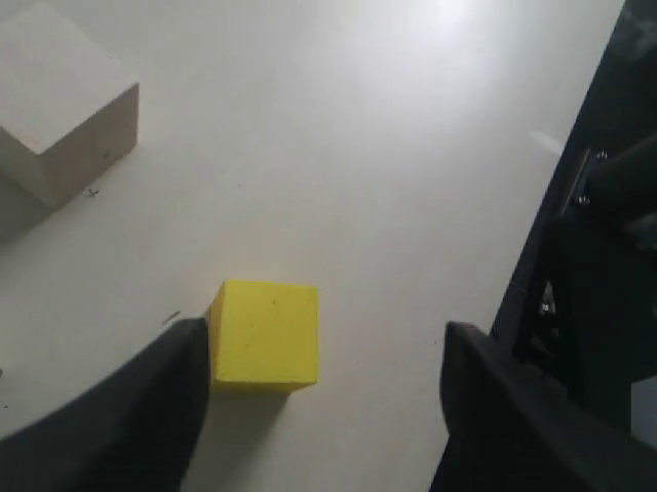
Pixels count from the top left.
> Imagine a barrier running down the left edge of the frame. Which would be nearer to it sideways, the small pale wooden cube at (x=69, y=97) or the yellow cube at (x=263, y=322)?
the small pale wooden cube
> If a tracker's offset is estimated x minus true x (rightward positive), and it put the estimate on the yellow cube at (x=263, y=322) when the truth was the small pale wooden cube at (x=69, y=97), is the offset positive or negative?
positive
